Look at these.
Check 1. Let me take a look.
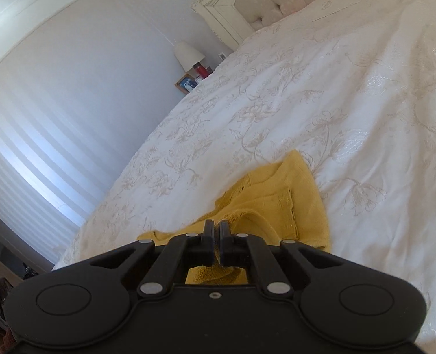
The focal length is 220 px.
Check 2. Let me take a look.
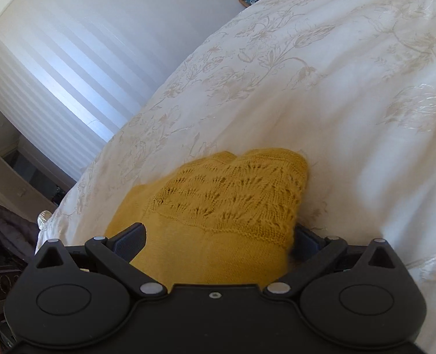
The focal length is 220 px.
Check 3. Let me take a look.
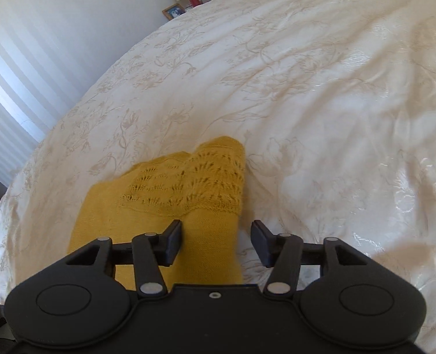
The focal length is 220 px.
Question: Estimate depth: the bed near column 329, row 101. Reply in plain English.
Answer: 8.1 inches or so.

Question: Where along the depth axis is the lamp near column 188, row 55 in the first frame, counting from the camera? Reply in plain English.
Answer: Depth: 58.6 inches.

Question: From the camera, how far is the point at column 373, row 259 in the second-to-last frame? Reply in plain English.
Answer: That's 2.6 inches.

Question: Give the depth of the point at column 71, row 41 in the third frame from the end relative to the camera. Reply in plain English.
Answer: Estimated at 46.5 inches.

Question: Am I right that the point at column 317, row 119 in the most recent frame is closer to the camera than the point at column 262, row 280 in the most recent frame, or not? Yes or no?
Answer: no

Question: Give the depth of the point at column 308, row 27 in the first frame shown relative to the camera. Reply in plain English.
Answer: It's about 21.4 inches away.

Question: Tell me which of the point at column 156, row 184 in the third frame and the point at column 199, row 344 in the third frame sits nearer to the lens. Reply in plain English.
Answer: Going with the point at column 199, row 344 in the third frame.

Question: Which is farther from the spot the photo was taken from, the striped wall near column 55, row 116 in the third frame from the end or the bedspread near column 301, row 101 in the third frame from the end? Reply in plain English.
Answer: That's the striped wall.

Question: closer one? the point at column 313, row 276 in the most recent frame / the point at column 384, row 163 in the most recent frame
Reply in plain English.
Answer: The point at column 313, row 276 in the most recent frame is closest.

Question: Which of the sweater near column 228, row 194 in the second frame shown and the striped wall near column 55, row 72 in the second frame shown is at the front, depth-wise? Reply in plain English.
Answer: The sweater.

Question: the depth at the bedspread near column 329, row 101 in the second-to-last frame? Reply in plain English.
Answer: Looks like 6.2 inches.

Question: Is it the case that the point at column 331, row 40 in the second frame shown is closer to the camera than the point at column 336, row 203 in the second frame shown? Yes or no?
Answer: no

